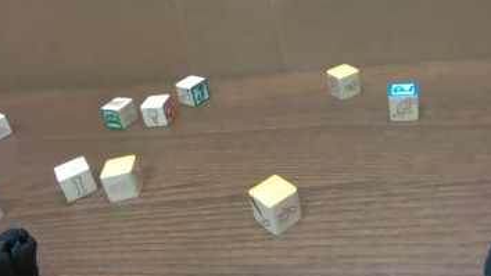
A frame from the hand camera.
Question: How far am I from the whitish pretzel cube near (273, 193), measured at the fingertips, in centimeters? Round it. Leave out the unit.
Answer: 27

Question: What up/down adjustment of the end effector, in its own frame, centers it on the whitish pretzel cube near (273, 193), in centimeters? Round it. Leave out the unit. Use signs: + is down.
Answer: 15

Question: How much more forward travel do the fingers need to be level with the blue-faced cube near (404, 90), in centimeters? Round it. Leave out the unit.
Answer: 35

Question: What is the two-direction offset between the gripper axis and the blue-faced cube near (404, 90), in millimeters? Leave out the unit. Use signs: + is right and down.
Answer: (134, 123)

